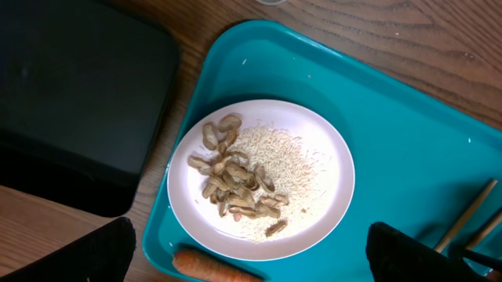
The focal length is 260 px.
[request] you're the gripper. is the white plate at <292, 117> less than 9.8 centimetres from your fingertips? Format: JSON
[reply] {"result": false}
